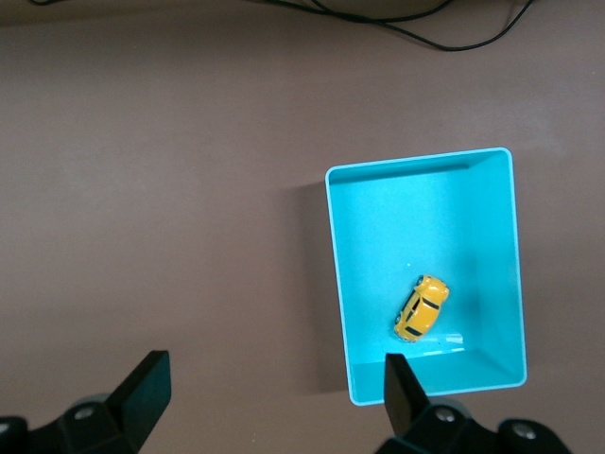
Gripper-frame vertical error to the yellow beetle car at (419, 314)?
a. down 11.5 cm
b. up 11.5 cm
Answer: a. down 11.5 cm
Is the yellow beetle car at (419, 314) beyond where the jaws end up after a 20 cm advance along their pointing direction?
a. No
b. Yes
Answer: b. Yes
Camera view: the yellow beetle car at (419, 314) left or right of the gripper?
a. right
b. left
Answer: a. right
